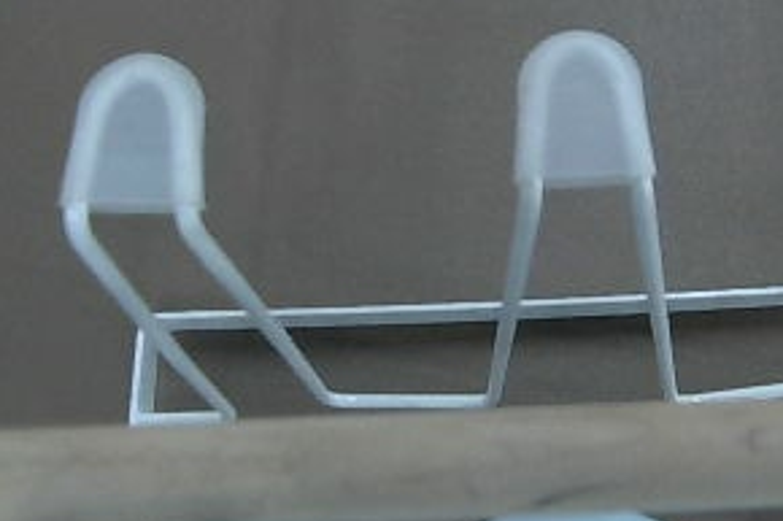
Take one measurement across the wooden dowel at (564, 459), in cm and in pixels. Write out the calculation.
Physical size ≈ 1.2 cm
Opposite edges: (562, 408), (567, 508)
Size in pixels = √((567 − 562)² + (508 − 408)²) = 100 px
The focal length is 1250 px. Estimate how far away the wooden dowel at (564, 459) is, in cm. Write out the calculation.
Distance from the camera = focal length × physical size ÷ size in pixels = 1250 × 1.2 ÷ 100 = 15.0 cm
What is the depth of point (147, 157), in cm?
18.5
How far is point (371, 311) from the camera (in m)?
0.329
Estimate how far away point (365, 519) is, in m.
0.153
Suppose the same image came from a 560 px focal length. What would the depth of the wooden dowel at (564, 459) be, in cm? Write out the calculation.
Distance from the camera = focal length × physical size ÷ size in pixels = 560 × 1.2 ÷ 100 = 6.7 cm
